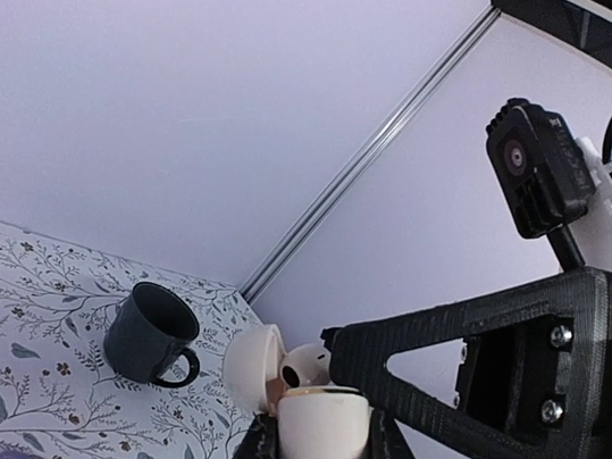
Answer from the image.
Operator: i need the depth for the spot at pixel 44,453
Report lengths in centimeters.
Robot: 23.1
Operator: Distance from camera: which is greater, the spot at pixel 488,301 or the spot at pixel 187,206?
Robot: spot at pixel 187,206
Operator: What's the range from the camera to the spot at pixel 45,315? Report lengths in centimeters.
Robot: 36.3
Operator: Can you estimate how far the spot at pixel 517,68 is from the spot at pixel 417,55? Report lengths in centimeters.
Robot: 23.5
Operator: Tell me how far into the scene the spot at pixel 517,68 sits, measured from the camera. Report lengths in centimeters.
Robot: 72.7
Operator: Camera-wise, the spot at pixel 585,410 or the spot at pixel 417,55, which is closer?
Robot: spot at pixel 585,410
